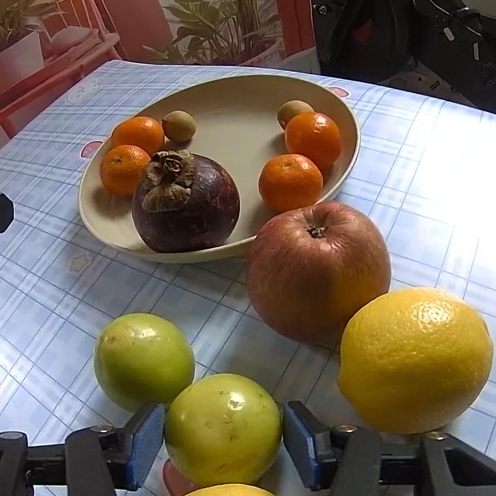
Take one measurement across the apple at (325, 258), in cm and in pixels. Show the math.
Actual span ≈ 6.2 cm
Opposite edges: (266, 322), (366, 215)
Apparent span = √((366 − 266)² + (322 − 215)²) = 146 px
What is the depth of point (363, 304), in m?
0.158
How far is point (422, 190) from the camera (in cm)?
22.4
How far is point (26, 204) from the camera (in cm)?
33.5
